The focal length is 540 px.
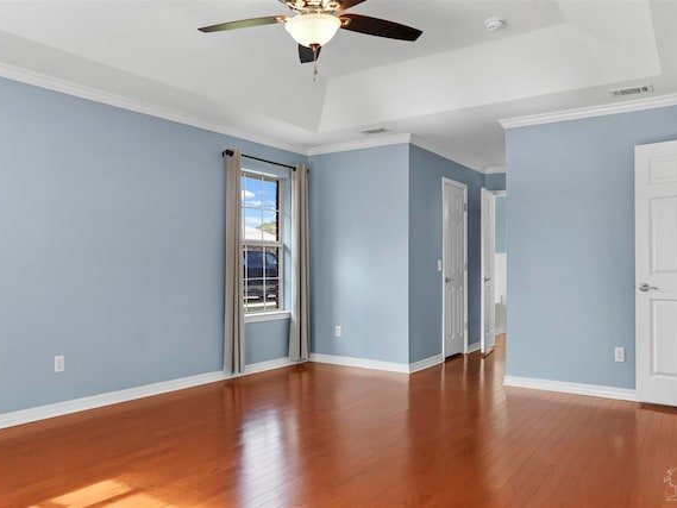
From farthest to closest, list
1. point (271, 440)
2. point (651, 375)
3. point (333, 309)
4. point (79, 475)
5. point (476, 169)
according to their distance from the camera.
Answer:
point (476, 169) → point (333, 309) → point (651, 375) → point (271, 440) → point (79, 475)

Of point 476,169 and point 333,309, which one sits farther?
point 476,169

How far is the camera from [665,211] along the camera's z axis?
428 centimetres

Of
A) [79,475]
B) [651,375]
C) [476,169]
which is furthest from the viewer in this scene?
[476,169]

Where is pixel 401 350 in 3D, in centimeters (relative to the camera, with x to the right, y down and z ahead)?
(68, 104, 579)

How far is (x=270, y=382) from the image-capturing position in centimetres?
528

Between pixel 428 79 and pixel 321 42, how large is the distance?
7.73 feet

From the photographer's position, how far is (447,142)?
6.15 metres

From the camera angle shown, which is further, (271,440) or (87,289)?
(87,289)

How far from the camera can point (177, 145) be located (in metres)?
5.05

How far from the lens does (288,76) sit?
4.91 metres

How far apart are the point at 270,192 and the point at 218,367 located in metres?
2.07

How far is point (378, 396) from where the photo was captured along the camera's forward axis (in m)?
4.71

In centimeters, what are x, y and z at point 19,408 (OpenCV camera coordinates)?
(-228, 111, 391)

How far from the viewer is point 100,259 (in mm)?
4425

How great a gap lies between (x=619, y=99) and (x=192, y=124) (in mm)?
3819

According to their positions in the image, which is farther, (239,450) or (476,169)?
(476,169)

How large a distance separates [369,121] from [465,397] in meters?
2.78

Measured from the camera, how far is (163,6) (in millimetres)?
3712

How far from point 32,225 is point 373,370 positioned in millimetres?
3533

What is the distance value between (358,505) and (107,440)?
190 centimetres

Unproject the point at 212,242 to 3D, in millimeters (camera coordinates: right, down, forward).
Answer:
(-1245, -117, 5352)

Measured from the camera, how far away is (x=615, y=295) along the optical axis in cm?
465
